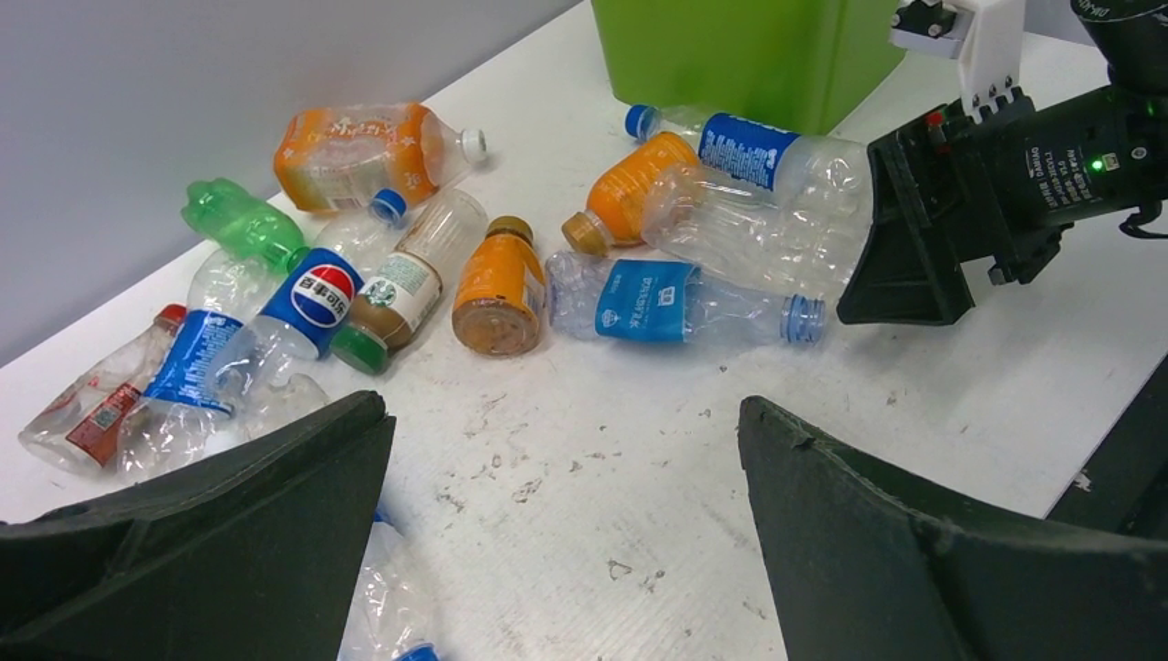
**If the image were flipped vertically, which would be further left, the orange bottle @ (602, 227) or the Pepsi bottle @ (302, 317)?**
The Pepsi bottle.

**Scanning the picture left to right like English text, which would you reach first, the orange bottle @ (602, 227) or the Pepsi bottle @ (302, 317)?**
The Pepsi bottle.

